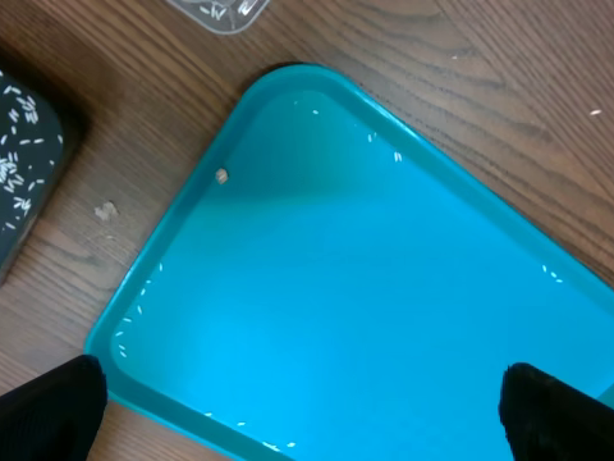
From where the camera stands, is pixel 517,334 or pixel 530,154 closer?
pixel 530,154
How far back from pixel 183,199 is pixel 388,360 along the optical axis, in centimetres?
6.3 cm
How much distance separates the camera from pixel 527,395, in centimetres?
8.5 cm
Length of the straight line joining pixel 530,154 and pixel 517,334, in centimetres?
15.0 cm
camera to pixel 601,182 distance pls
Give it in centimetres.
30.6 cm
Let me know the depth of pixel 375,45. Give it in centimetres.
26.7 cm
